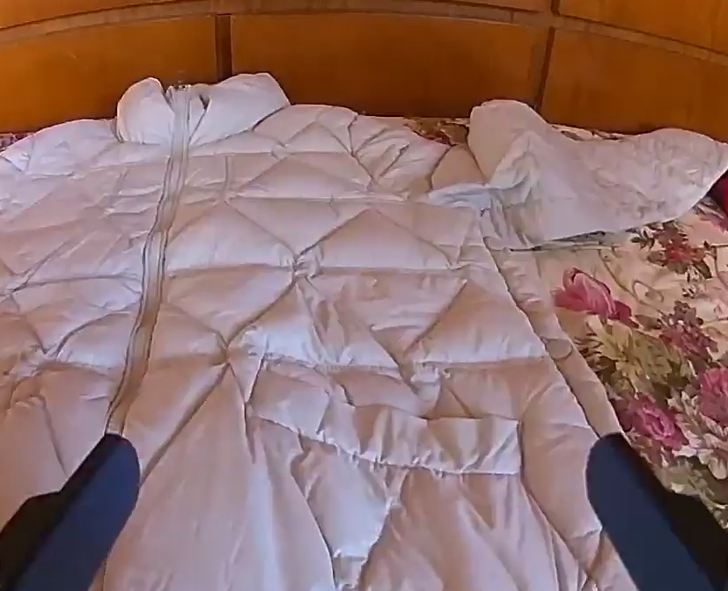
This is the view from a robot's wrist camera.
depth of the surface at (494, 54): 62.3cm
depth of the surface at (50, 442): 24.0cm
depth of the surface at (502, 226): 47.0cm
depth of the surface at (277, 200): 45.0cm
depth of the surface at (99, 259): 37.1cm
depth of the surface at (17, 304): 32.8cm
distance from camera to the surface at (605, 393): 32.2cm
